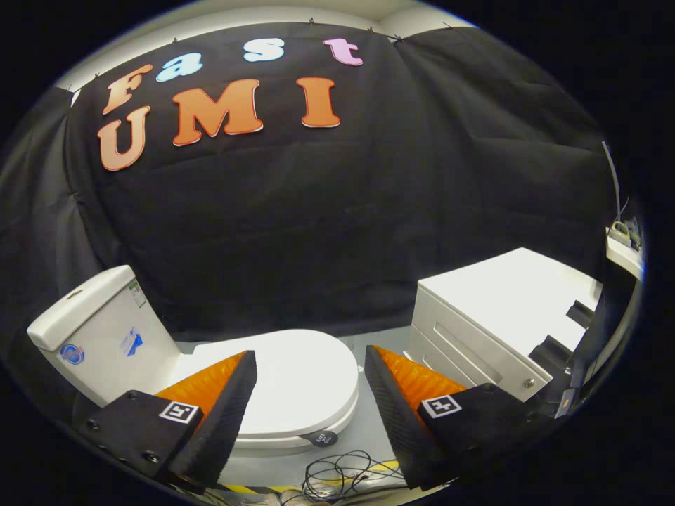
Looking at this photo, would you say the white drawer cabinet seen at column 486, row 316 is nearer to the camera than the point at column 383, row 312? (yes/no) Yes
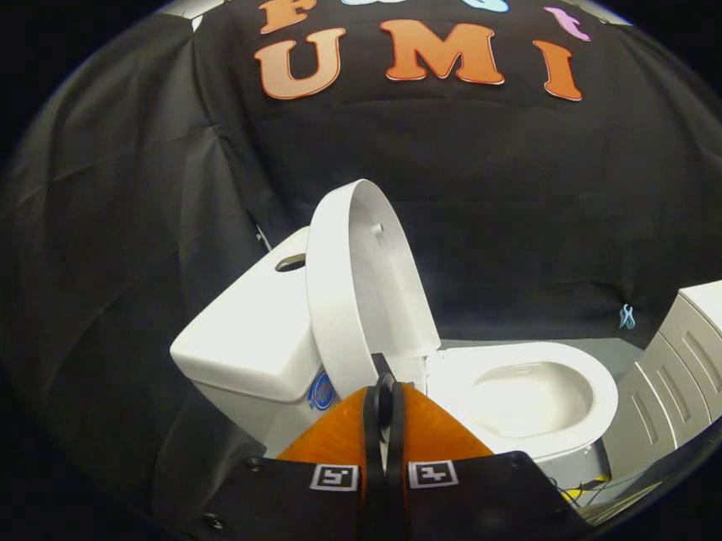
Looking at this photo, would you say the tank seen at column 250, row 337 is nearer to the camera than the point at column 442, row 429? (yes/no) No
